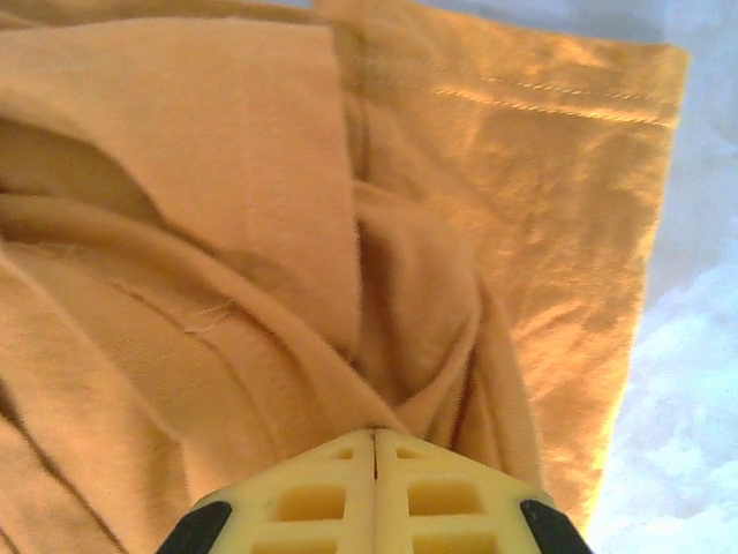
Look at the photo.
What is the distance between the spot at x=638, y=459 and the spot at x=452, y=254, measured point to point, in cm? 12.9 cm
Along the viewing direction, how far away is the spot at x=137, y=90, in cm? 9.1 cm
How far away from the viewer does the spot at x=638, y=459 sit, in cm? 16.9 cm
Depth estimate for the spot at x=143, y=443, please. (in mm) 101 mm
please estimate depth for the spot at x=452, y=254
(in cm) 10.2 cm
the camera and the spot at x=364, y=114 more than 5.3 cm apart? yes
